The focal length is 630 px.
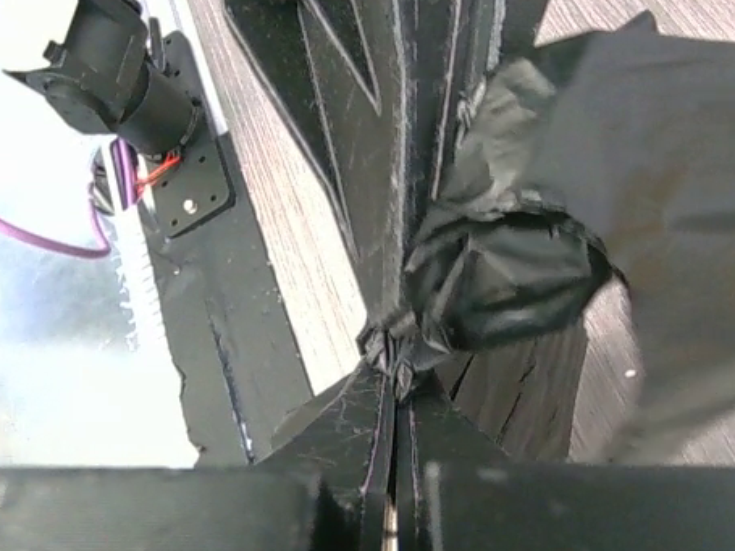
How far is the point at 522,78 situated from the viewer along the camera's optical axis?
102mm

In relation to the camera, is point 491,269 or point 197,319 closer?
point 491,269

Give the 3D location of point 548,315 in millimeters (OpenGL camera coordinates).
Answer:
(31, -7, -108)

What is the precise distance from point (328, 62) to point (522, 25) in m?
0.038

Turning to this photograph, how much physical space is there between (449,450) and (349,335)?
35.0cm

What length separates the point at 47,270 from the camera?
582mm

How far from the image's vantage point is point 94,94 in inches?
17.25

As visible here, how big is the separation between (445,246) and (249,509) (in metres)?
0.077

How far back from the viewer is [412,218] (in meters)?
0.103

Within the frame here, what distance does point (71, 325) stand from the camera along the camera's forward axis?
54.9 centimetres

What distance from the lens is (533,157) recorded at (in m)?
0.101

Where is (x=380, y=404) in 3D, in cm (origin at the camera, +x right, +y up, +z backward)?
(0.2, -2.2, -10.5)

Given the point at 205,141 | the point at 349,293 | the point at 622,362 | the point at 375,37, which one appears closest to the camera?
the point at 375,37

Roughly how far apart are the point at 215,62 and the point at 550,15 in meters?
0.294

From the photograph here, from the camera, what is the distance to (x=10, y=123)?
675 millimetres

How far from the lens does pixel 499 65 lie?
0.331ft

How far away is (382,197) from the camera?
0.353ft

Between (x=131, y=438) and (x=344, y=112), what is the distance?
43.5 centimetres

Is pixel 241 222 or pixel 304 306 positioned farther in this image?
pixel 241 222

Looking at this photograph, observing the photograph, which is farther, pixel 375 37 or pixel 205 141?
pixel 205 141

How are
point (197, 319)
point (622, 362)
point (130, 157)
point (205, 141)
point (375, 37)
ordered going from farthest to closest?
point (130, 157) > point (205, 141) > point (197, 319) > point (622, 362) > point (375, 37)

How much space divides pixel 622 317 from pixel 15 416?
492mm

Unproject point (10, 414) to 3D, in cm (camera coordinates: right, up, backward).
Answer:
(-30.2, -11.8, -55.1)
